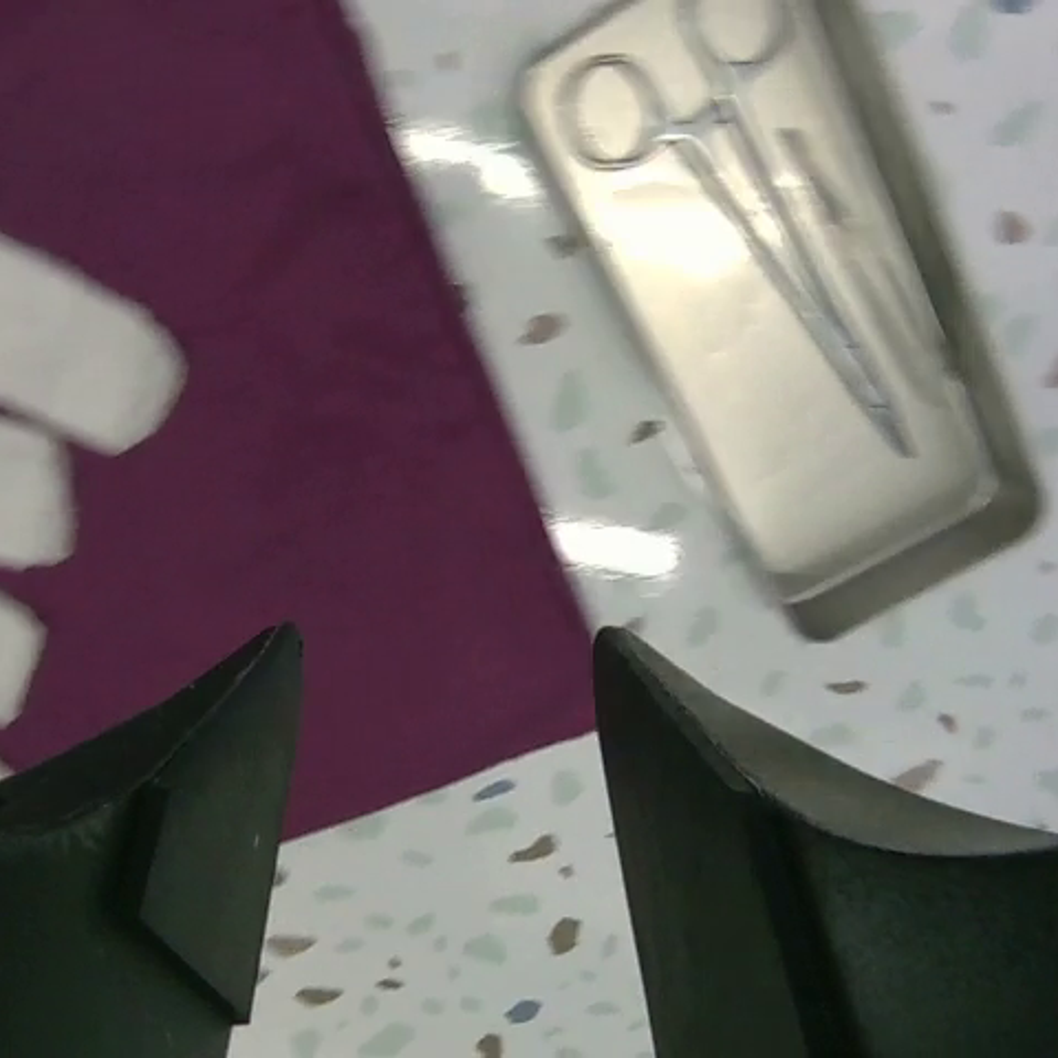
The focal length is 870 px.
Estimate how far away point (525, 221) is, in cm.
25.9
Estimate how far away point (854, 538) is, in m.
0.299
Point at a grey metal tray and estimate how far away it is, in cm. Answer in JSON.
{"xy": [849, 523], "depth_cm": 29.6}
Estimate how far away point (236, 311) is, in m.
0.265
